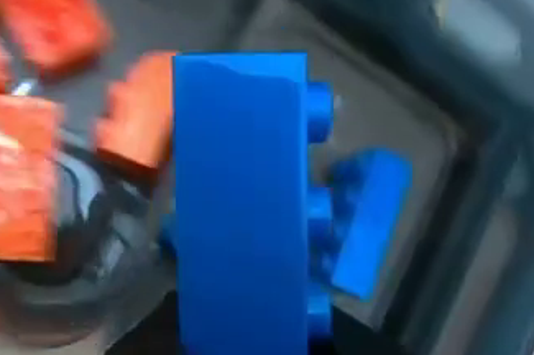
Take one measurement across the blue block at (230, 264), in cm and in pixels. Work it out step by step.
Real span ≈ 2.0 cm
Edge pixels: (178, 264), (308, 264)
Span in pixels = 308 − 178 = 130 px
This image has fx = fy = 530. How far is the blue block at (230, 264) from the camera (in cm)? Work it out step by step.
Distance = focal length × real span / span in pixels = 530 × 2.0 / 130 = 8.2 cm
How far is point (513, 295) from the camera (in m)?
0.27
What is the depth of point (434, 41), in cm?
23.4
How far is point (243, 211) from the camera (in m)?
0.08
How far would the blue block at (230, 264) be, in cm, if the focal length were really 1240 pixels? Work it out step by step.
Distance = focal length × real span / span in pixels = 1240 × 2.0 / 130 = 19.1 cm
